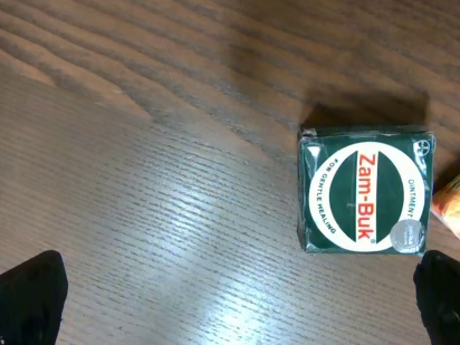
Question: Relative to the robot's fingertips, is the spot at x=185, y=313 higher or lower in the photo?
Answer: In the photo, the spot at x=185, y=313 appears lower than the robot's fingertips.

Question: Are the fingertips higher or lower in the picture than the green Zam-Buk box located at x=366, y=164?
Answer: In the picture, the fingertips appear lower than the green Zam-Buk box located at x=366, y=164.

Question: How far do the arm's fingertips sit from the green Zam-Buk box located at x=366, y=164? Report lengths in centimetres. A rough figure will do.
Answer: 10 cm, roughly.

